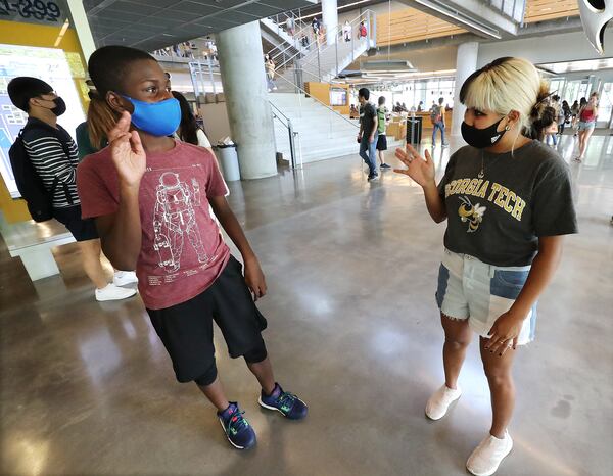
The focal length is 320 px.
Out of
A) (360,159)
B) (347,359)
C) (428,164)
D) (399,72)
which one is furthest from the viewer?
(399,72)

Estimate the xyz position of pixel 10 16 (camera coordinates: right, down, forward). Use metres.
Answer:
(-2.99, -2.24, 3.23)

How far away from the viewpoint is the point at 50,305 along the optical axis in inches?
109

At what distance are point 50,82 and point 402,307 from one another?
415 centimetres

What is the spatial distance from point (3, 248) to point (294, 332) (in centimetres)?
470

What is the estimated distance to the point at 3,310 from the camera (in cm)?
275

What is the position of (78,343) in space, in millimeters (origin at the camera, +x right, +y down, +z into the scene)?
(-1636, 758, 2291)

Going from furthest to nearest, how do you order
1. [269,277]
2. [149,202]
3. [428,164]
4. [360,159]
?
[360,159]
[269,277]
[428,164]
[149,202]

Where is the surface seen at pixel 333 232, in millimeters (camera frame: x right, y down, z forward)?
(339, -70, 4000)

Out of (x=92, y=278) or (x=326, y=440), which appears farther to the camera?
(x=92, y=278)

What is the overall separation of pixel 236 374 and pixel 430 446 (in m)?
1.12

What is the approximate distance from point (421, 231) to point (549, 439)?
2.68 m

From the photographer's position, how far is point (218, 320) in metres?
1.37

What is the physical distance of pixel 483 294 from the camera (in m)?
1.18

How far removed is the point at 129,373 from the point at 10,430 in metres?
0.57

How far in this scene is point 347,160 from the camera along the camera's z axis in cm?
895

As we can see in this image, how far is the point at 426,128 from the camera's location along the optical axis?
18703 millimetres

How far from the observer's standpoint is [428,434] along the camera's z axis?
1.52 meters

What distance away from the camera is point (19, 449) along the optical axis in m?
1.56

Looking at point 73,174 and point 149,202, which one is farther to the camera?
point 73,174

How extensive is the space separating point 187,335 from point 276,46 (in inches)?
621

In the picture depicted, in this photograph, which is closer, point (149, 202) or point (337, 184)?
point (149, 202)

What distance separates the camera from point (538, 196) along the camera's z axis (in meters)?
0.97
